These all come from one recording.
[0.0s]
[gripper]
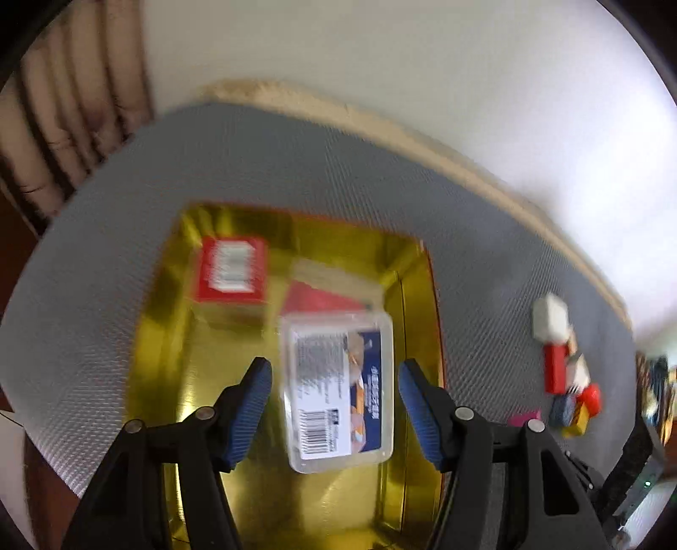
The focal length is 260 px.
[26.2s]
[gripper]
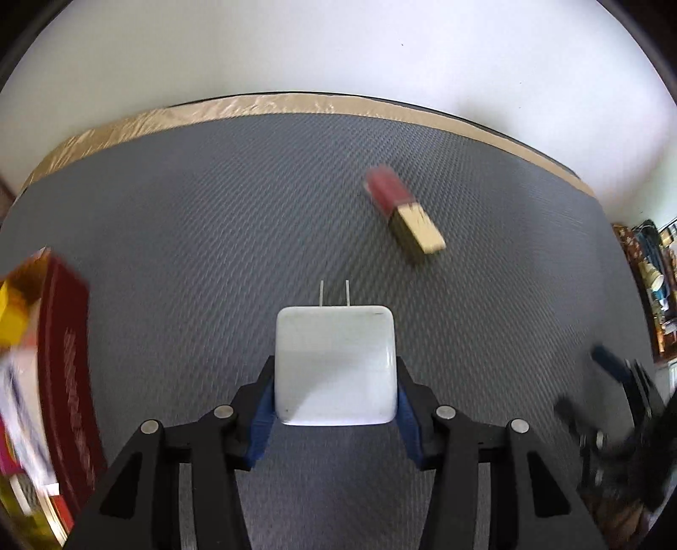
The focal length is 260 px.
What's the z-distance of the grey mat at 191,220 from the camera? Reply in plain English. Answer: Looks like 16.0 centimetres.
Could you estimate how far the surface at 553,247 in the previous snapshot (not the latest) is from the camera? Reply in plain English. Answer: I'd say 33.3 centimetres.
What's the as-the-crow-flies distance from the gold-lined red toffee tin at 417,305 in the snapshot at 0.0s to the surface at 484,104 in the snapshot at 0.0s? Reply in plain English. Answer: About 35.2 centimetres.
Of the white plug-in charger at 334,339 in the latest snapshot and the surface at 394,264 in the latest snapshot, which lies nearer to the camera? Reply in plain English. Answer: It's the white plug-in charger at 334,339 in the latest snapshot.
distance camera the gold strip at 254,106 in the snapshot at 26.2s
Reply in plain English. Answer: Depth: 23.2 centimetres.
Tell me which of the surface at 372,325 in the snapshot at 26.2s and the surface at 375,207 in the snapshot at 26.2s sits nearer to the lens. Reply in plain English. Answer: That's the surface at 372,325 in the snapshot at 26.2s.
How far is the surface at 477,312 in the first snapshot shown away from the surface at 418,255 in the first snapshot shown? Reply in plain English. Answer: Around 11.0 centimetres, point to point.
